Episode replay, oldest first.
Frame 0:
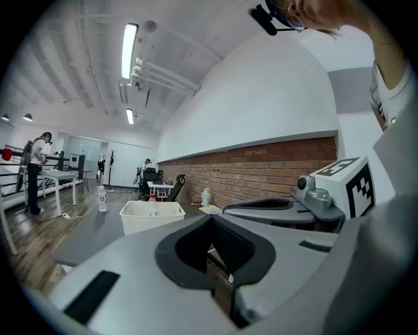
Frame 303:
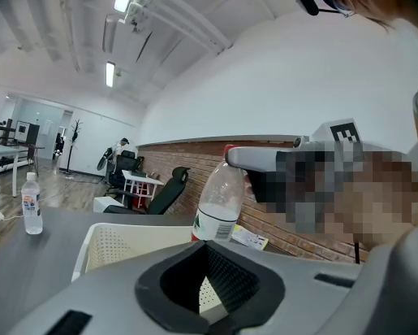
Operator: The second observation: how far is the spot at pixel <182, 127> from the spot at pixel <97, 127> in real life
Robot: 153.9 in
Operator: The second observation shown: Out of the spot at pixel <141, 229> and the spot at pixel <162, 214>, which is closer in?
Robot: The spot at pixel <141, 229> is closest.
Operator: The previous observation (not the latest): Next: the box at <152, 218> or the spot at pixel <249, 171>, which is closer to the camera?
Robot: The box at <152, 218>, by the look of it.
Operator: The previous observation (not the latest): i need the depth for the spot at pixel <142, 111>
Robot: It's 115.7 in away.
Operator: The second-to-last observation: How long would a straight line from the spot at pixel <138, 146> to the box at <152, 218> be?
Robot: I get 204.8 in.
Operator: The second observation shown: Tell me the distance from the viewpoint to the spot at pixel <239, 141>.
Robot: The depth is 41.5 in.
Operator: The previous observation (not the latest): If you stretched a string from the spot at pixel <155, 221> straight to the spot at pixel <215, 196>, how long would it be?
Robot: Approximately 32.0 in.
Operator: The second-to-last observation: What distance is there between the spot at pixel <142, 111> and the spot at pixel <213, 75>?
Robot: Just about 119.2 in.
